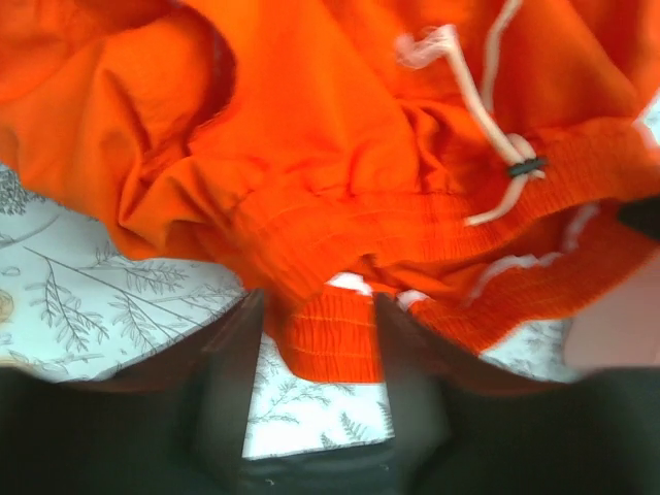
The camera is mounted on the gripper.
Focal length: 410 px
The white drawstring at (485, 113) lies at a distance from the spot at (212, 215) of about 0.172m.
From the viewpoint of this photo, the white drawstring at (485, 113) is 0.239m away.
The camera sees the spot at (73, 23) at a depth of 0.143m.
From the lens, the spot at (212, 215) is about 0.171m away.
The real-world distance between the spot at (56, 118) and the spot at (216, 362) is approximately 0.124m.
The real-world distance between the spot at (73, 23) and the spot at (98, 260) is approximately 0.112m.
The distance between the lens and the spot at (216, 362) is 0.084m.
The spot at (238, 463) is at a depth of 0.109m.
